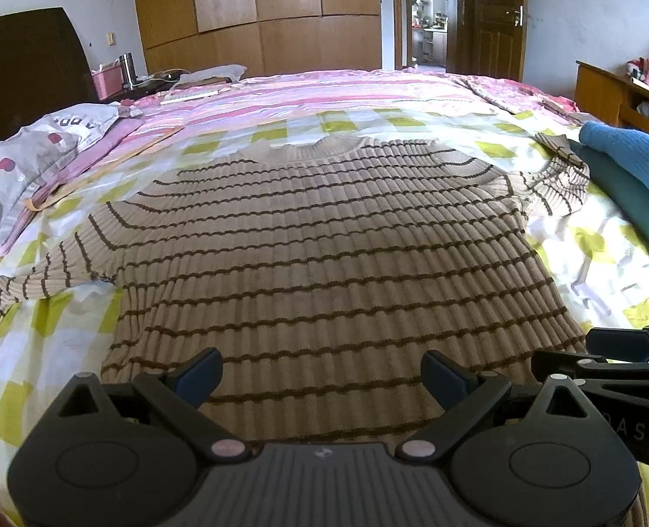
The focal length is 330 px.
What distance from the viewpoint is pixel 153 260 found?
252mm

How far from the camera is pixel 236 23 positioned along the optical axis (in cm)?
168.5

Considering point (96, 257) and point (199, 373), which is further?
point (96, 257)

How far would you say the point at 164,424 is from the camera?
66mm

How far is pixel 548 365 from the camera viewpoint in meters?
0.14

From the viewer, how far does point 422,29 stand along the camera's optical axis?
4.63 metres

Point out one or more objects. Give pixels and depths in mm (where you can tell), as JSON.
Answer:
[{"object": "pink striped cover", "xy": [342, 93], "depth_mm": 747}, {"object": "grey dotted pillow", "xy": [20, 171]}]

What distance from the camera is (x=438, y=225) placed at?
0.864 ft

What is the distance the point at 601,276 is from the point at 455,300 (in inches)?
6.79

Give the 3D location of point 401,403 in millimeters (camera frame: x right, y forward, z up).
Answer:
(41, 157, -74)

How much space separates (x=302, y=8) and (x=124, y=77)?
1263 mm

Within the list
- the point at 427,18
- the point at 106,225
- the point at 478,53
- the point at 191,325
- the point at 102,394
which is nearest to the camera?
the point at 102,394

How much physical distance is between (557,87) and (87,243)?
261.5cm

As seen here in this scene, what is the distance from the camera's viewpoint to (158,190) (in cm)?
34.4

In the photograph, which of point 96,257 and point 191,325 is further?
point 96,257

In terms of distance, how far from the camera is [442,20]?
160.44 inches

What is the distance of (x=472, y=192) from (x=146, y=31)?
2465mm

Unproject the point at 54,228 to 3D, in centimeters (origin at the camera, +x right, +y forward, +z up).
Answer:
(-37.7, 33.5, 5.5)
